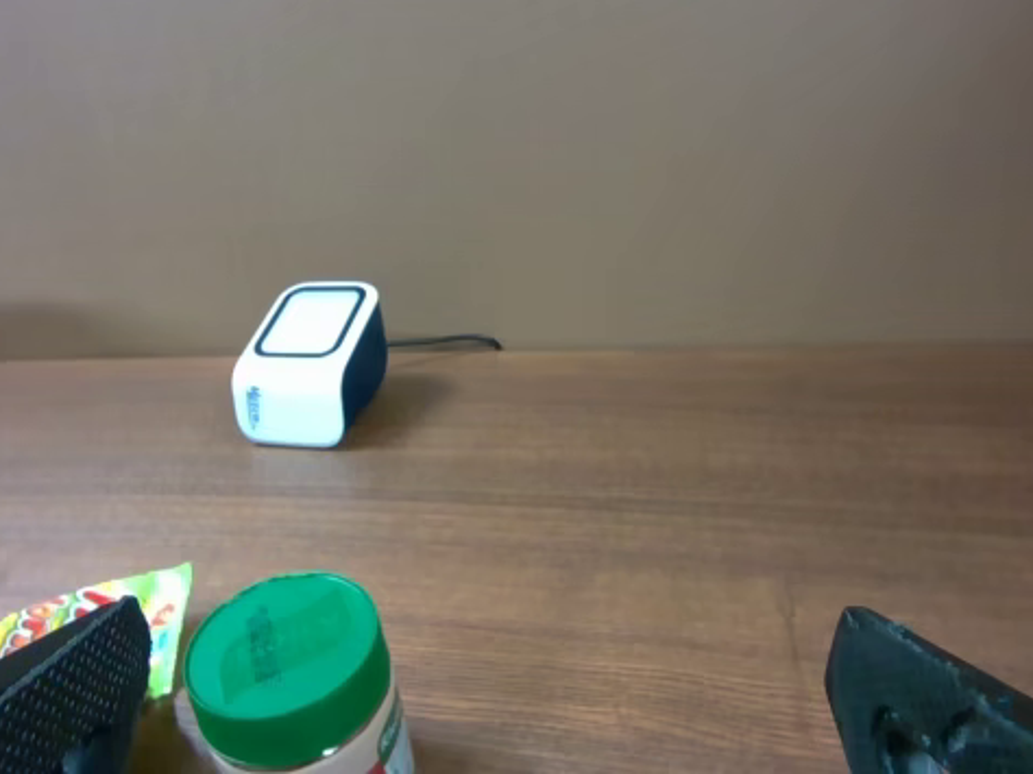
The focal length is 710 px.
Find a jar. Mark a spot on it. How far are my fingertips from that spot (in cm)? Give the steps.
Where the fingertips would meet: at (486, 638), depth ≈ 9.5 cm
Jar: at (288, 668), depth ≈ 22.2 cm
Ahead = object depth - fingertip depth = 22.2 - 9.5 = 12.7 cm
Right of the fingertips ≈ -6.3 cm
Down from the fingertips ≈ 5.6 cm
Straight-line distance = √(ahead² + right² + down²) = √(12.7² + (-6.3)² + 5.6²) = 15.2 cm
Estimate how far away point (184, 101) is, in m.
0.597
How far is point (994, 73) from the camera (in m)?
0.488
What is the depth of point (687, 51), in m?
0.515
